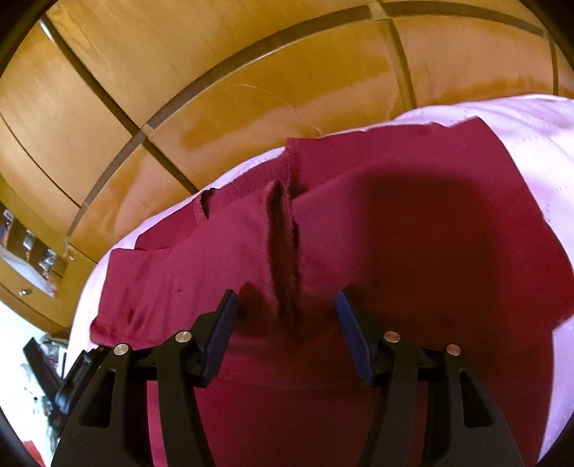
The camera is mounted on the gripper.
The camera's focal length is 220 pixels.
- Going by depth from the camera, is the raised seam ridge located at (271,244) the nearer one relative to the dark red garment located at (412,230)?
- No
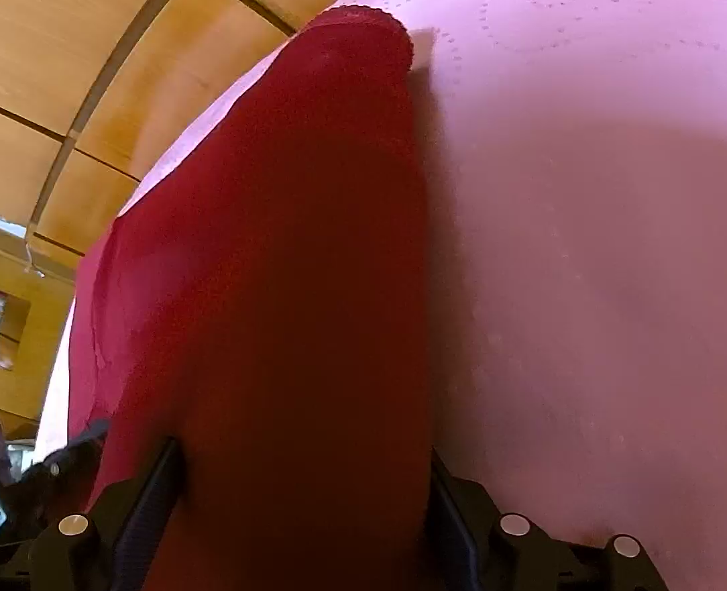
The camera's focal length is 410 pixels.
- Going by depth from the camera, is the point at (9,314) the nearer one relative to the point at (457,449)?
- No
